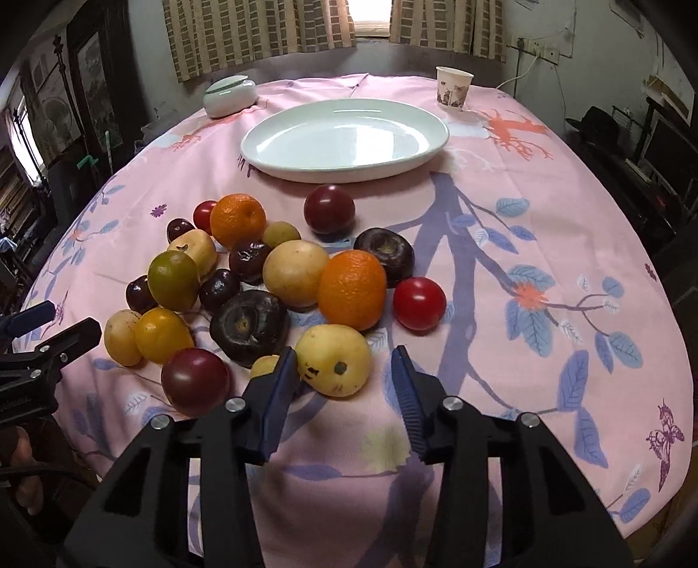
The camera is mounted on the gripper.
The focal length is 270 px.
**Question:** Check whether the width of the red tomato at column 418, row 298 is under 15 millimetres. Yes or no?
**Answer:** no

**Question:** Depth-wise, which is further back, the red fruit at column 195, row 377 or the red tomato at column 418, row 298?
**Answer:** Farther: the red tomato

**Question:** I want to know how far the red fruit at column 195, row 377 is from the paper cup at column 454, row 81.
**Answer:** approx 554 millimetres

